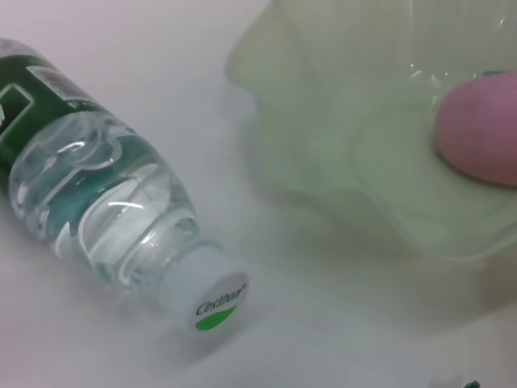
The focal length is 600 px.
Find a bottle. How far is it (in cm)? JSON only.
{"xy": [97, 191], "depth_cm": 23.4}
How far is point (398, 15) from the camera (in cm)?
35.2
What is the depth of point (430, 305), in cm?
26.8
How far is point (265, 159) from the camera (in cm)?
32.5
